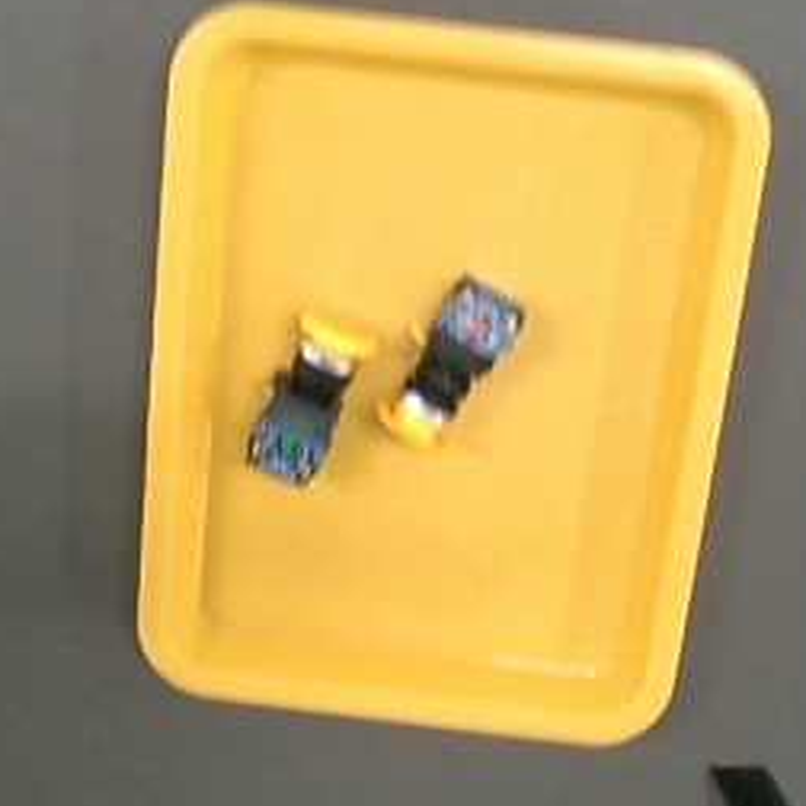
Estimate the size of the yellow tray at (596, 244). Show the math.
Physical size ≈ 33.4 cm
Edges: (401, 722), (478, 29)
Apparent size = √((478 - 401)² + (722 - 29)²) = 697 px
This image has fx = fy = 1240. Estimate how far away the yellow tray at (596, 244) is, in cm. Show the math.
Distance = focal length · physical size / apparent size = 1240 · 33.4 / 697 = 59.4 cm
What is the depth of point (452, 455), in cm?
61.0
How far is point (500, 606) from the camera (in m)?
0.63
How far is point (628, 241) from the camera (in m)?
0.58
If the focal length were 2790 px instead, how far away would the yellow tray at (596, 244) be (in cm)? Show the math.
Distance = focal length · physical size / apparent size = 2790 · 33.4 / 697 = 133.7 cm
